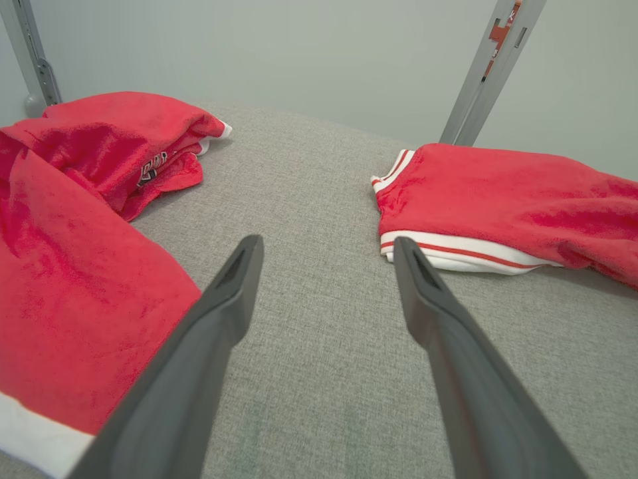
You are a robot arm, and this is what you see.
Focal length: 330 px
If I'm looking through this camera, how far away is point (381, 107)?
The depth is 0.706 m.
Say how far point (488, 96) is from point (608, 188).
Around 0.429 m, point to point.
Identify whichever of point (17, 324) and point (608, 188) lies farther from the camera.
Point (608, 188) is deeper.
